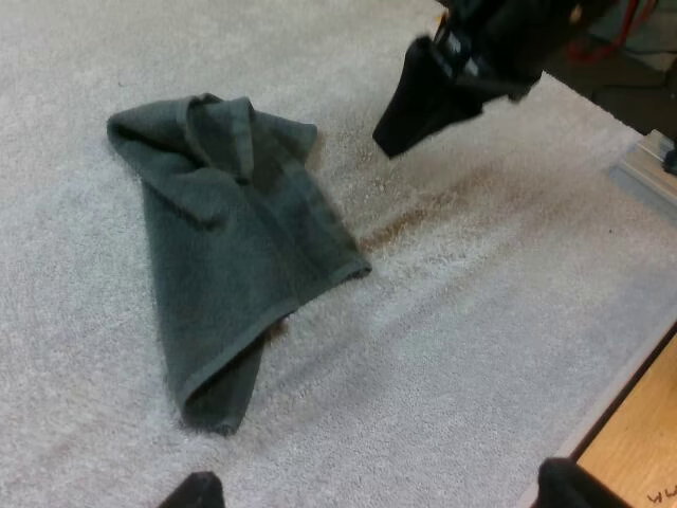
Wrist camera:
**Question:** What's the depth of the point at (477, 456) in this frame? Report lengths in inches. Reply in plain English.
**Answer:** Roughly 16.1 inches.

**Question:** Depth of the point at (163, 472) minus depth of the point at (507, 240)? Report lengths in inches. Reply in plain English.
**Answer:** Estimated -6.2 inches.

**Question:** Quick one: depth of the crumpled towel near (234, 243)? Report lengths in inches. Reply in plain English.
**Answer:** Depth: 18.4 inches.

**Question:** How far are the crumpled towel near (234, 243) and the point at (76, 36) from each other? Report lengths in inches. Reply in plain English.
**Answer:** Somewhere around 10.3 inches.

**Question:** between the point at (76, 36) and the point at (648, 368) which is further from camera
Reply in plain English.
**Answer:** The more distant is the point at (76, 36).

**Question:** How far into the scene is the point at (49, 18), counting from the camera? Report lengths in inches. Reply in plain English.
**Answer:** 22.6 inches, roughly.

